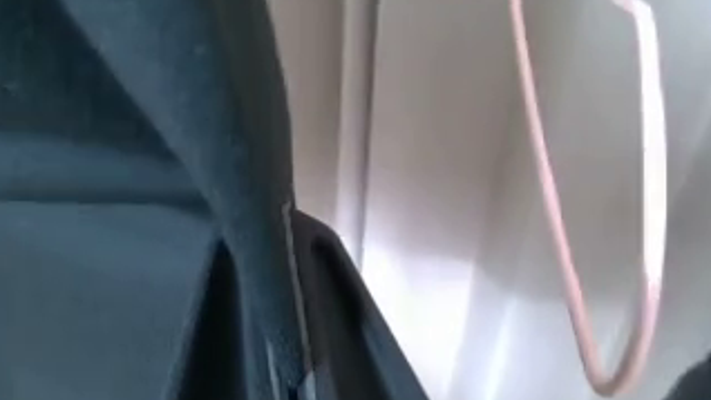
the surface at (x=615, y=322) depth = 89 centimeters
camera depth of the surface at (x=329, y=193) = 106 centimeters
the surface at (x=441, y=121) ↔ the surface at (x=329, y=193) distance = 24 centimeters
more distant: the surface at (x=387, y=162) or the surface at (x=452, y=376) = the surface at (x=452, y=376)
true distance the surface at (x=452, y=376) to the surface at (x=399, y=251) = 23 centimeters
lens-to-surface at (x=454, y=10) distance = 78 centimeters
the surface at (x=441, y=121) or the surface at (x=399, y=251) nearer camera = the surface at (x=441, y=121)
